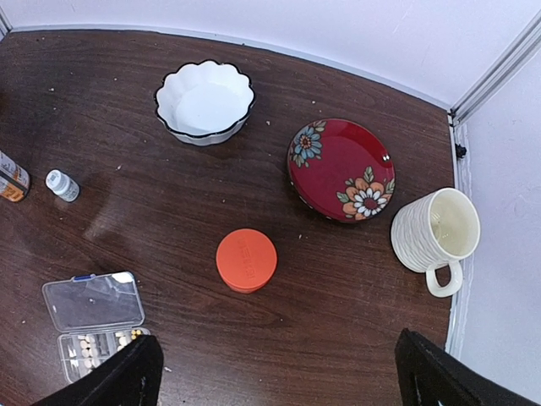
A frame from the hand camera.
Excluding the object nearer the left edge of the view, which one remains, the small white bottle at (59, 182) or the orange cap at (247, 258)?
The orange cap
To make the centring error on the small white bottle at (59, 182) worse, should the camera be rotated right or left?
Right
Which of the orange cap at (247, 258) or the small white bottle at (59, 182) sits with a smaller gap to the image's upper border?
The small white bottle
